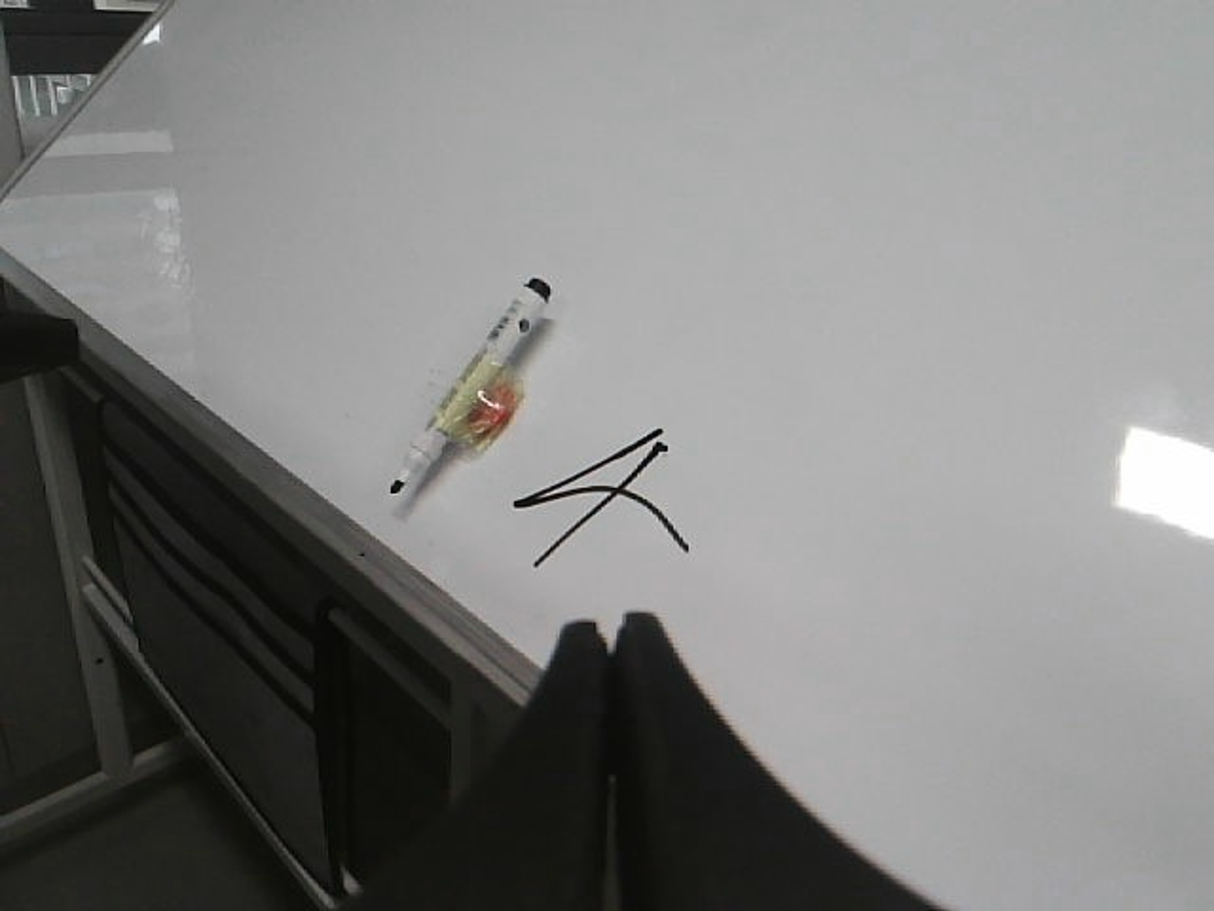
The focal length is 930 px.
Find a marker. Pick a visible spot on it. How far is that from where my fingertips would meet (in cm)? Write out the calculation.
Where the fingertips would meet: at (620, 688), depth ≈ 11.7 cm
Marker: at (448, 422), depth ≈ 46.4 cm
Forward = object depth - fingertip depth = 46.4 - 11.7 = 34.7 cm
Right of the fingertips ≈ -8.4 cm
Down from the fingertips ≈ -3.9 cm
Straight-line distance = sqrt(forward^2 + right^2 + down^2) = sqrt(34.7^2 + (-8.4)^2 + (-3.9)^2) = 35.9 cm
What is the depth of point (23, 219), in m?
0.819
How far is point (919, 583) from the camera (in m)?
0.353
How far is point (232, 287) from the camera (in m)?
0.638
